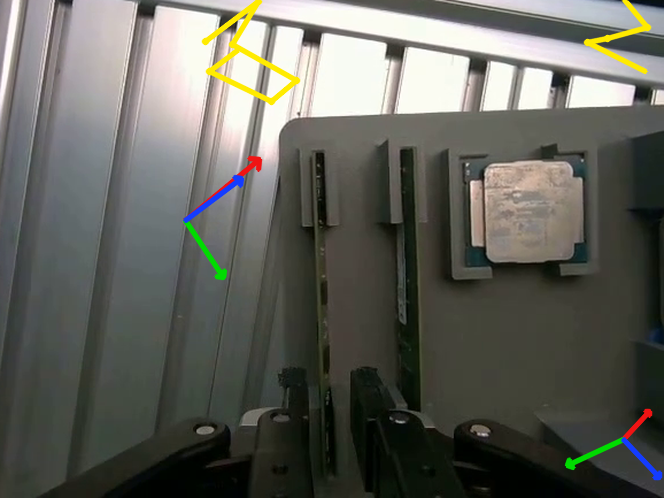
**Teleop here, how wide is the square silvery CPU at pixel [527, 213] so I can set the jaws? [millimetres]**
Maybe 43 mm.

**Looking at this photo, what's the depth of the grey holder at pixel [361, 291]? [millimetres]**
Estimated at 207 mm.

